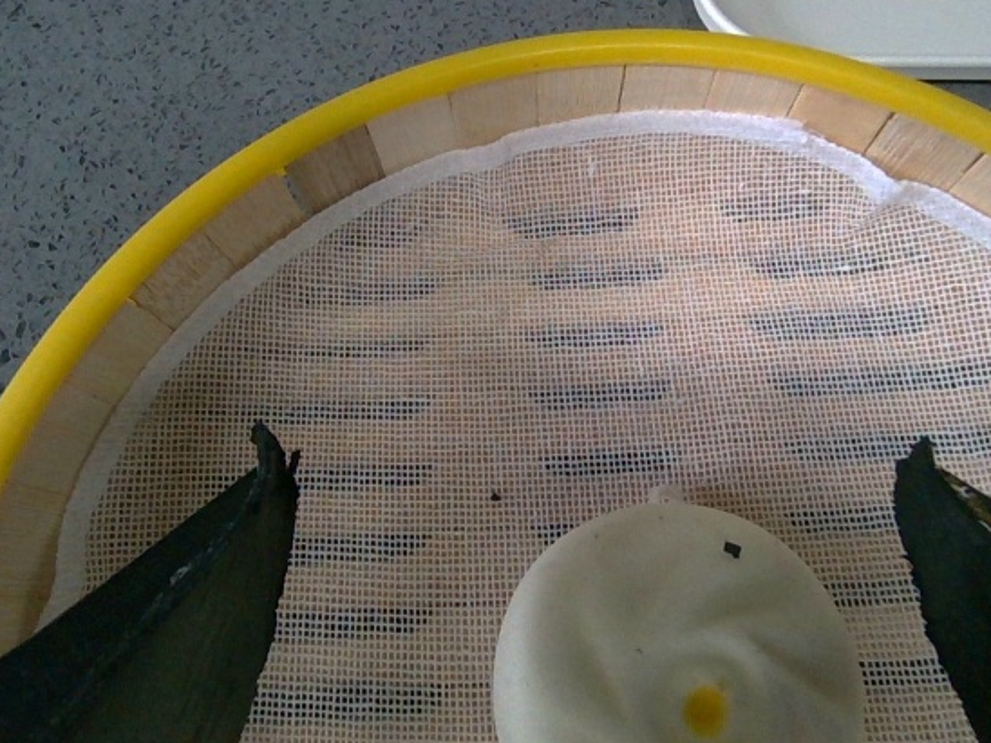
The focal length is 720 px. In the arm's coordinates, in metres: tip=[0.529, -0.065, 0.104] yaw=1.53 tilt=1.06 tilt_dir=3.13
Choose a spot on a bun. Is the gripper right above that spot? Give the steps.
Bun: at (679, 648)
Where the gripper would land: (582, 514)
Error right in the image: about 0.013 m
Error up in the image: about -0.020 m
Image right, in the arm's axes = (cos(yaw), sin(yaw)) = (cos(1.53), sin(1.53)) = (0.041, 0.999)
Image up, in the arm's axes = (-sin(yaw), cos(yaw)) = (-0.999, 0.041)
Move = error right * image right + error up * image up = 0.013 * (0.041, 0.999) + (-0.020) * (-0.999, 0.041) = (0.021, 0.012) m
Goal = tip + move = (0.529, -0.065) + (0.021, 0.012) = (0.550, -0.053) m
Distance to move = sqrt(0.021^2 + 0.012^2) = 0.024 m
Lined up (within 0.02 m)? 0.024 >= 0.02, so no
